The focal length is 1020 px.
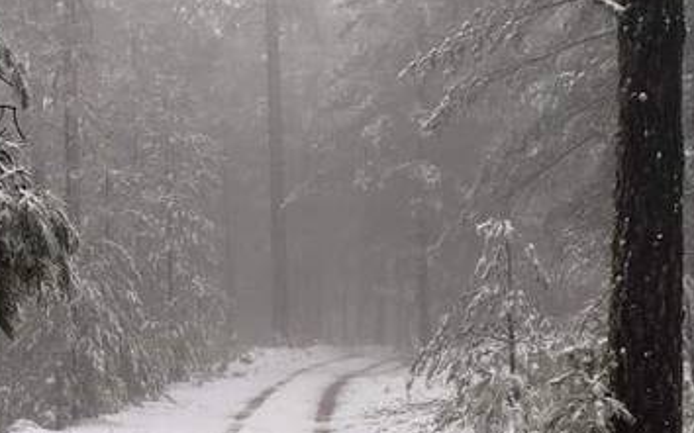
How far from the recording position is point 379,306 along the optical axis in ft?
176

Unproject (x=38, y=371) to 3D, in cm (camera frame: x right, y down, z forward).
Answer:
(-700, 351, 2254)

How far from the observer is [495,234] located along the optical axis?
14.4 meters

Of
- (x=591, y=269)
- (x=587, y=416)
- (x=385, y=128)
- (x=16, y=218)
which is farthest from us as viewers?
(x=385, y=128)

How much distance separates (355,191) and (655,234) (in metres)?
36.8

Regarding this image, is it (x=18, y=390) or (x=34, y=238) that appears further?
(x=18, y=390)

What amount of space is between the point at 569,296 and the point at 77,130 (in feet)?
42.4

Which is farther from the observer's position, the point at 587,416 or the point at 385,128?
the point at 385,128

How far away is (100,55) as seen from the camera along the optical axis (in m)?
29.1

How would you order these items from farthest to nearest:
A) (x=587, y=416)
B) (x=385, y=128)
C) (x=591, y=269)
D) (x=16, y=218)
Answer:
(x=385, y=128) → (x=591, y=269) → (x=587, y=416) → (x=16, y=218)

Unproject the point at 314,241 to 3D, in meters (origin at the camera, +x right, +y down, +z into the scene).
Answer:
(-1.70, 1.33, 52.54)

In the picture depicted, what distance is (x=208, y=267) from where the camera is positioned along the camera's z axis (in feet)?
142

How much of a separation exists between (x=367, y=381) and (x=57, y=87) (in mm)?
12045

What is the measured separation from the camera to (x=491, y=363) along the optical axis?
1476 centimetres

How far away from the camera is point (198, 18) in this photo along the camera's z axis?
4339 centimetres

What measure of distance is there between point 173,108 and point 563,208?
1810 cm

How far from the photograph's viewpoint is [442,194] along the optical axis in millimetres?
36959

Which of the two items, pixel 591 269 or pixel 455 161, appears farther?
pixel 455 161

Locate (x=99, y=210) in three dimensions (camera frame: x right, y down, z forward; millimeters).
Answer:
(-6766, -158, 27374)

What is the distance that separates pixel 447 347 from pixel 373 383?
11.4 metres

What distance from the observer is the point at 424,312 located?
1450 inches

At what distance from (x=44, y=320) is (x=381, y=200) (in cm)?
2317

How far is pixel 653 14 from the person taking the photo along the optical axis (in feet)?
27.5
